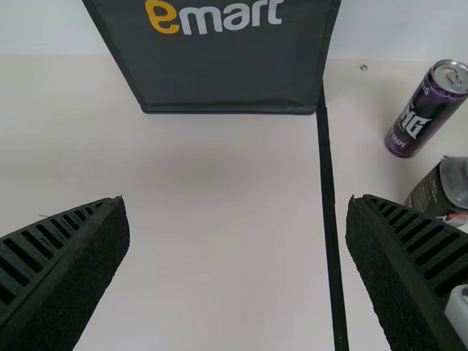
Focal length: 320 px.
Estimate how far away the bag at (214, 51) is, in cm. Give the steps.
Real size ≈ 28.1 cm
Endpoints: (110, 51), (326, 51)
Apparent size = 326 − 110 = 216 px
Depth = focal length × real size / apparent size = 320 × 28.1 / 216 = 41.6 cm
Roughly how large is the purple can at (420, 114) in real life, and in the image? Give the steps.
Real size ≈ 15.4 cm
Endpoints: (389, 149), (465, 64)
Apparent size = √((465 − 389)² + (149 − 64)²) = 114 px
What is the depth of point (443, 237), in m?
0.08
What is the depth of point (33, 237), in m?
0.08
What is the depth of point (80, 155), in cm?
50.0
